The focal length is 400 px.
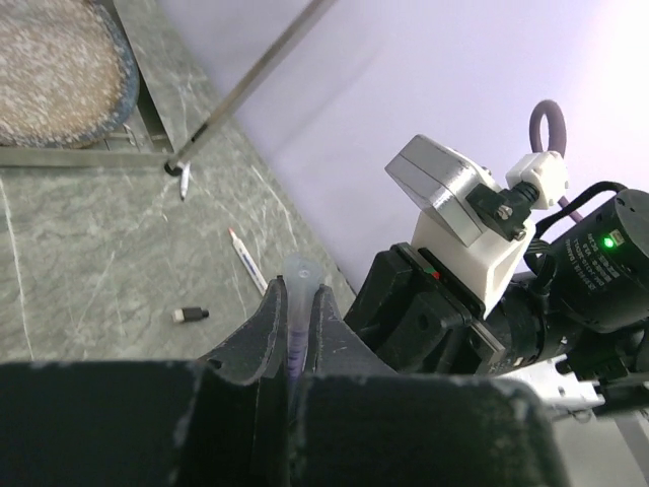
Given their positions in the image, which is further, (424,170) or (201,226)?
(201,226)

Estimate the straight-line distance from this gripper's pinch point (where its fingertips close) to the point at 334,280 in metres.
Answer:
0.535

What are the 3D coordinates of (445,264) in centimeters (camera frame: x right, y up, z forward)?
(6.1, -0.9, 19.7)

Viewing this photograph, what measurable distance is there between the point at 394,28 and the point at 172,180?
0.390 m

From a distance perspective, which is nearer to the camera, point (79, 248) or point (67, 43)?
point (79, 248)

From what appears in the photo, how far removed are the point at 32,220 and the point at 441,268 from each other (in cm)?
35.9

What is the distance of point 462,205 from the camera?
157 millimetres

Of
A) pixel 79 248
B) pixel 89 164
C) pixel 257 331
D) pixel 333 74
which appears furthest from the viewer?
pixel 333 74

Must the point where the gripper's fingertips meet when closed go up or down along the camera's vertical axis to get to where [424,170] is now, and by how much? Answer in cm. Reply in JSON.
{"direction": "up", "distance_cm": 4.9}

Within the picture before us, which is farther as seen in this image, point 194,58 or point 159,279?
point 194,58

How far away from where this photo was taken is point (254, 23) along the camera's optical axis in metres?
0.667

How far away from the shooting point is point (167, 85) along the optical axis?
59.1 cm

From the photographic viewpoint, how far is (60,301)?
1.118 feet

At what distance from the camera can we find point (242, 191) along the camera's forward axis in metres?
0.605

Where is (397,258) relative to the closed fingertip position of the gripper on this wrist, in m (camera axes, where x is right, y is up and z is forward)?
(0.044, 0.011, 0.054)

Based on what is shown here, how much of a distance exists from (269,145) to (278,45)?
0.343 meters

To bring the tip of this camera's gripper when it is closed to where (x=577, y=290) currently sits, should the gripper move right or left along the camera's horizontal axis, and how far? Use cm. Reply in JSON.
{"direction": "right", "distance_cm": 13.3}

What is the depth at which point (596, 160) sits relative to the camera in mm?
540

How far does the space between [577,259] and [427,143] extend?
99 mm

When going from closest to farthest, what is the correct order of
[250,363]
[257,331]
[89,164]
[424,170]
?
1. [250,363]
2. [257,331]
3. [424,170]
4. [89,164]

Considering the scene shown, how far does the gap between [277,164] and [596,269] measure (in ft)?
2.028

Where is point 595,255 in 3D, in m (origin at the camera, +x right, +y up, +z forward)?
(0.130, -0.004, 0.187)

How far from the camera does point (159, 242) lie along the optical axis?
1.466ft

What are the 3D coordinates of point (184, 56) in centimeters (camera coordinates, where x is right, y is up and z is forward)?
(-23.2, 31.7, 65.7)

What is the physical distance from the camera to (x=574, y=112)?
1.737 feet

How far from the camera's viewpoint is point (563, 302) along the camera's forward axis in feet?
0.669

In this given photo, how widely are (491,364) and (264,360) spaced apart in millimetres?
127
